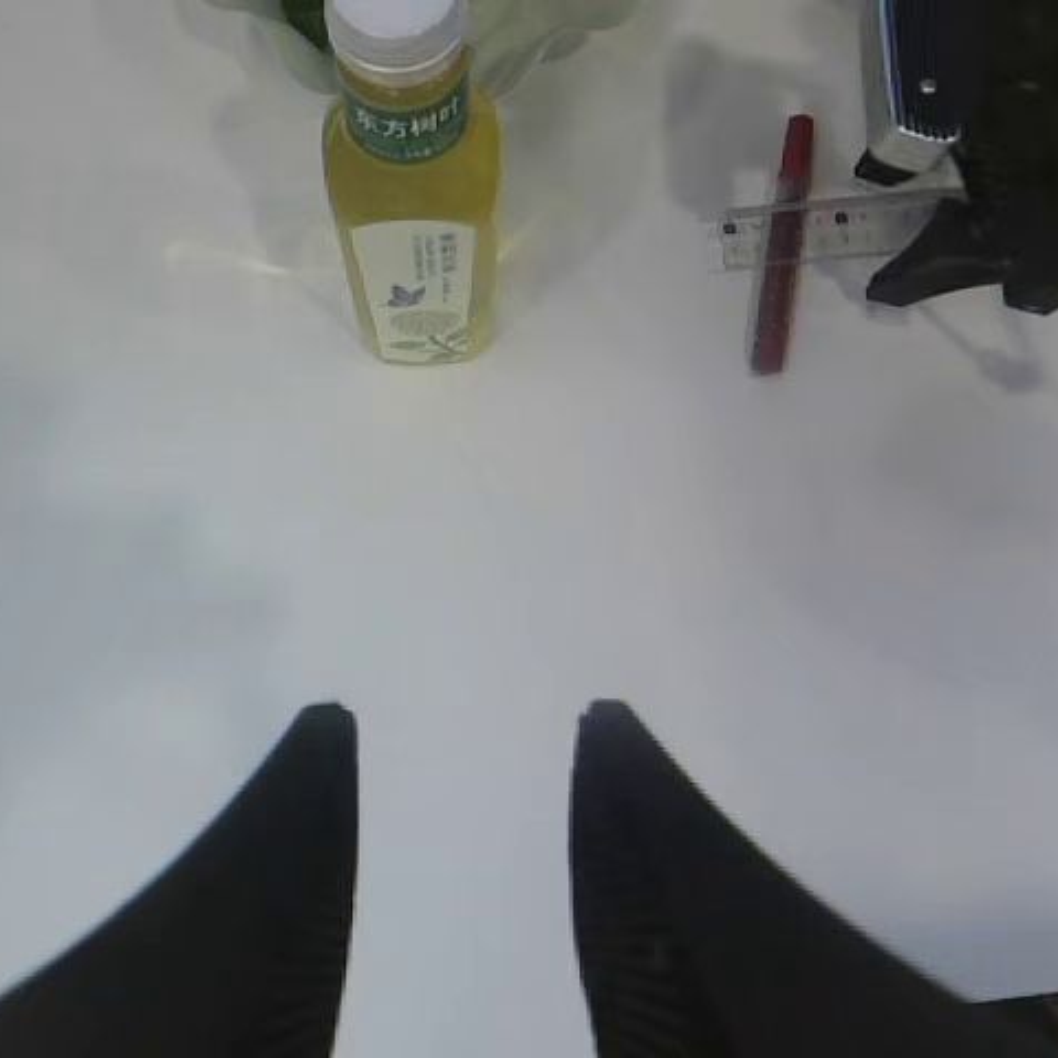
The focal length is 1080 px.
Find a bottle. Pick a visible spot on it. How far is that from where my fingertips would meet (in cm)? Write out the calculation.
Where the fingertips would meet: at (464, 778), depth ~ 12.0 cm
Bottle: at (411, 131), depth ~ 33.7 cm
Ahead = object depth - fingertip depth = 33.7 - 12.0 = 21.7 cm
Right of the fingertips ~ -1.3 cm
Down from the fingertips ~ -14.4 cm
Straight-line distance = sqrt(ahead**2 + right**2 + down**2) = sqrt(21.7**2 + (-1.3)**2 + (-14.4)**2) = 26.1 cm
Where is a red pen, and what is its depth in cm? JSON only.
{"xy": [799, 155], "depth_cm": 50.5}
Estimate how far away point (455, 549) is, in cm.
46.5
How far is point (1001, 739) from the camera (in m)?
0.437
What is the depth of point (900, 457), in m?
0.471
